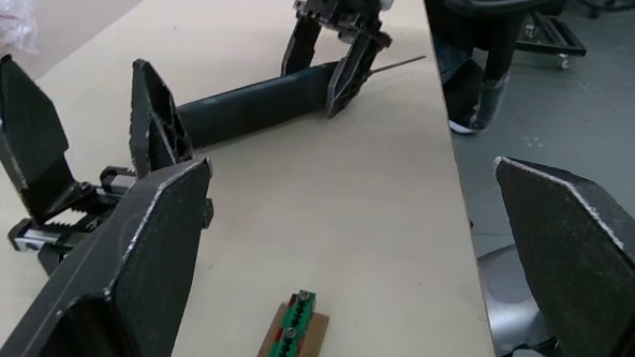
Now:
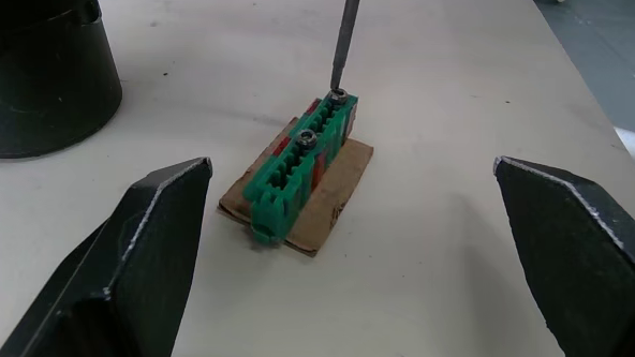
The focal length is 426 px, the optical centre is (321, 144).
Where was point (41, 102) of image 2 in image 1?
hidden
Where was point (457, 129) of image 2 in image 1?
[387, 304]
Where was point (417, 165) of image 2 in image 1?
[359, 332]
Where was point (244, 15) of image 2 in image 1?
[262, 206]
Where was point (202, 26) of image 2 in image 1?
[235, 217]
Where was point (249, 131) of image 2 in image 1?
[264, 307]
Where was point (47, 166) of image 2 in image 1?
hidden
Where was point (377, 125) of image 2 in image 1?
[338, 302]
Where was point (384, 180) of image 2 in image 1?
[338, 343]
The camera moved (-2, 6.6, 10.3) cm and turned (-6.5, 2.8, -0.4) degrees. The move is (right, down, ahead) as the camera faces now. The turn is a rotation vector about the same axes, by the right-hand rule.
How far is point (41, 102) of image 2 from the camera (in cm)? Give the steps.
Same point in image 1: hidden, so can't triangulate
Depth by eye ≈ 11.1 cm
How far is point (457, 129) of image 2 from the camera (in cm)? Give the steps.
Same point in image 1: (387, 304)
Lens distortion: small
Without the rotation = (387, 304) rotated by (6.5, -2.8, 0.4) degrees = (363, 250)
Shift in y = 250 − 129 = 121 px
Pixels from centre = 250 − 144 = 106 px
Depth = (focal length × move down − pixels from centre × move ahead) ÷ shift = (426 × 6.6 − 106 × 10.3) ÷ 121 = (2811.6 − 1091.8) ÷ 121 = 1719.8 ÷ 121 = 14.2 cm
